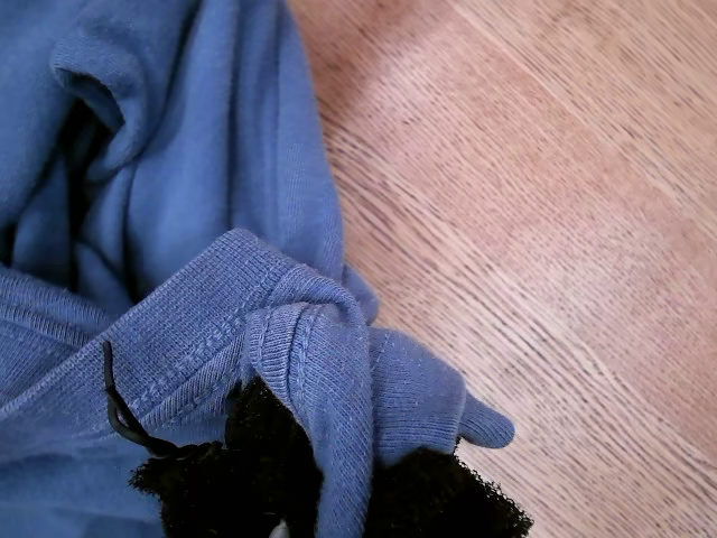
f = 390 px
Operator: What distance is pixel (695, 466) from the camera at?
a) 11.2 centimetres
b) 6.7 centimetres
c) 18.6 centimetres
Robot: c
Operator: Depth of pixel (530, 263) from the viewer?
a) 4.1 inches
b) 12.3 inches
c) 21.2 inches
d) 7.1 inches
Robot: d
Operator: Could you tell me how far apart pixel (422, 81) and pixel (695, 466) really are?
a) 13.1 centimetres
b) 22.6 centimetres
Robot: b
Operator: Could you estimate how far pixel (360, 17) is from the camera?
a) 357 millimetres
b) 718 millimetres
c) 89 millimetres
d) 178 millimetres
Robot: d
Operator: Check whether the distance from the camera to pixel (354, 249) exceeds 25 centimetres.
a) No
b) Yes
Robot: a
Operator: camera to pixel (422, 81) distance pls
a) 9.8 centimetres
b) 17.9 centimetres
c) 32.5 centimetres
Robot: b
